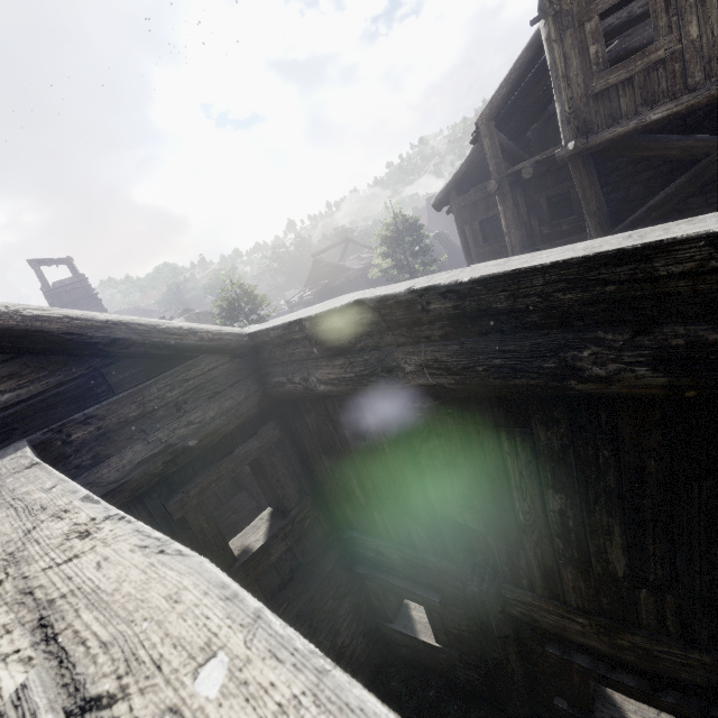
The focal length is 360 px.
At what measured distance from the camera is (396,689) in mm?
5371

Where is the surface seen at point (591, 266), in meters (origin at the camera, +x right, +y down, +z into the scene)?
(1.08, -0.43, 1.67)

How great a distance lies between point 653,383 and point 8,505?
8.57 feet

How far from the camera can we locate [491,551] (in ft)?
10.5

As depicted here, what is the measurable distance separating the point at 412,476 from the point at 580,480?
1.41 metres

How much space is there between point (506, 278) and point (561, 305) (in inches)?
12.0

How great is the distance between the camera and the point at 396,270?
24.5 metres

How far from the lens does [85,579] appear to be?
714mm

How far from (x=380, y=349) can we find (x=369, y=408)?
2.49 ft

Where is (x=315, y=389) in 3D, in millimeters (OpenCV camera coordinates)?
(-394, 282, 3277)

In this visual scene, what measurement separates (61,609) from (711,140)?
10975mm

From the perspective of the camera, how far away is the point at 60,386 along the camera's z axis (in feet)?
8.91

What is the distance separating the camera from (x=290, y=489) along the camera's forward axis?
14.1 feet

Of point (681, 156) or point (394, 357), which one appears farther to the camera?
point (681, 156)

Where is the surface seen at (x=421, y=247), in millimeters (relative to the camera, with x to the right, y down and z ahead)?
(3994, -7161, 23031)

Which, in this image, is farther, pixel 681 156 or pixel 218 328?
pixel 681 156

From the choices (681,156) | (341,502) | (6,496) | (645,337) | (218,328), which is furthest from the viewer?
(681,156)

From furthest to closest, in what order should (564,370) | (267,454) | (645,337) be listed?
(267,454) → (564,370) → (645,337)

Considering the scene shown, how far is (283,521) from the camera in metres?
4.21

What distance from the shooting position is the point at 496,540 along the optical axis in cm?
310

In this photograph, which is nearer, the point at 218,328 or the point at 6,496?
the point at 6,496

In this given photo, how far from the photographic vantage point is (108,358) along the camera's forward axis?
2961mm

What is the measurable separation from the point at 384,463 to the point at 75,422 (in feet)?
8.35
